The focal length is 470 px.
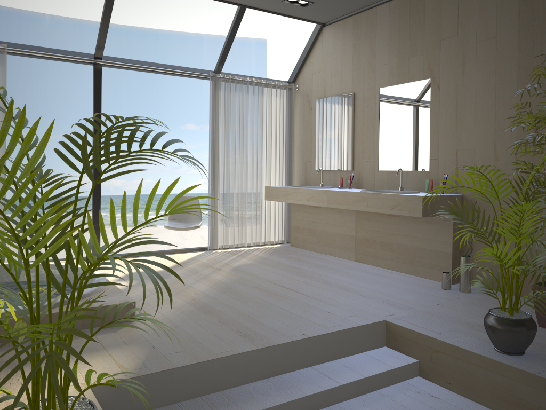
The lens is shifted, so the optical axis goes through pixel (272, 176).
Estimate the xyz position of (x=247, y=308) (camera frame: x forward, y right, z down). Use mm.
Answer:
(3298, -177, 919)

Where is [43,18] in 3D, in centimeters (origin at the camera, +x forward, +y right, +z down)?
(1393, -677, -465)

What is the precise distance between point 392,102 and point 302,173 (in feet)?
5.53

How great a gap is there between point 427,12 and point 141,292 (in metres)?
3.58

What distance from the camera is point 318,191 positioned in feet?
16.3

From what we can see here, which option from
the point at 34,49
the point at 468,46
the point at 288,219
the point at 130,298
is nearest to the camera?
the point at 130,298

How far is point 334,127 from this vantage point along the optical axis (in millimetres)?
5532

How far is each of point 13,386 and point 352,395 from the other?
1.66 meters

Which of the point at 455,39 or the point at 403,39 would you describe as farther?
the point at 403,39

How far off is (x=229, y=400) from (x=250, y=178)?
3683 millimetres

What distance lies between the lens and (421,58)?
4.51 meters

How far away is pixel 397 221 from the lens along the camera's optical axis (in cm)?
458

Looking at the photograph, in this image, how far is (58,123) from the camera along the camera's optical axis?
14169 mm

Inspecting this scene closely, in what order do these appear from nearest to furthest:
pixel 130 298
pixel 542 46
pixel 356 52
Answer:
pixel 130 298 → pixel 542 46 → pixel 356 52

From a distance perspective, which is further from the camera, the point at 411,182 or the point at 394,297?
the point at 411,182

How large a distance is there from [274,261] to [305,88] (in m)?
2.31

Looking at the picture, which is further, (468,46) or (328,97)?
(328,97)

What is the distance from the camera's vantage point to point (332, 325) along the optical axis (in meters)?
2.94

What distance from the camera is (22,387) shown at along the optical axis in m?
1.02

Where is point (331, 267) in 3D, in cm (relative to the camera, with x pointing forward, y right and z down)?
(476, 59, 91)

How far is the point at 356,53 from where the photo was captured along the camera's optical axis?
526 cm

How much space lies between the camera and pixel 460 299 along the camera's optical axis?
11.8ft

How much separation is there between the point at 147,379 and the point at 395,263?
298cm
